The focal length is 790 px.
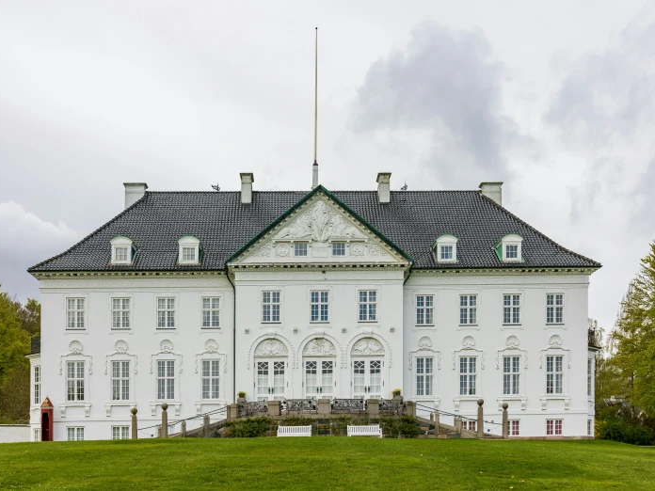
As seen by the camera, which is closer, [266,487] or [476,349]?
[266,487]

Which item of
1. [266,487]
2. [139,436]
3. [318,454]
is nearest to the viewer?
[266,487]

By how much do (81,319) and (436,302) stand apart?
18421 millimetres

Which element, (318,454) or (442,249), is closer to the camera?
(318,454)

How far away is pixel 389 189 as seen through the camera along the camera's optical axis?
45.5 m

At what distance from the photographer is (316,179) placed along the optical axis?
145 ft

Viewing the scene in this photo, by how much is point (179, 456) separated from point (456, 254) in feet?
71.5

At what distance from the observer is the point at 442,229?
43466 mm

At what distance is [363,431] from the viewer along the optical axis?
105 feet

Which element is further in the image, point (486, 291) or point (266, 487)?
point (486, 291)

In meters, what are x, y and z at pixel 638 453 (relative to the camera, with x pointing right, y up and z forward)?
(11.09, -7.44, 28.33)

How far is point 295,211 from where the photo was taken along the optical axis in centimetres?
3929

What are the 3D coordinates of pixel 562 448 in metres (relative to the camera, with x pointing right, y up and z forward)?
(8.47, -7.32, 28.62)

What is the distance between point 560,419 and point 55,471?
2752 cm

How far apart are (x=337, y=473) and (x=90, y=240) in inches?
1002

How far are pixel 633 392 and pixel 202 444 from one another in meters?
27.2

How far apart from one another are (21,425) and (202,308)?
39.1 feet

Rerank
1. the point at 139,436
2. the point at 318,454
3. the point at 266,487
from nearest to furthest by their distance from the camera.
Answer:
the point at 266,487
the point at 318,454
the point at 139,436

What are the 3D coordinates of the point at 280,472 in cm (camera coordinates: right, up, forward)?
(-127, -618, 2145)

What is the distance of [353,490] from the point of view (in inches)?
768

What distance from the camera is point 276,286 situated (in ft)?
130

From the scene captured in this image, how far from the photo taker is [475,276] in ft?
135

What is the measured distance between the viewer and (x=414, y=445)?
27.0m
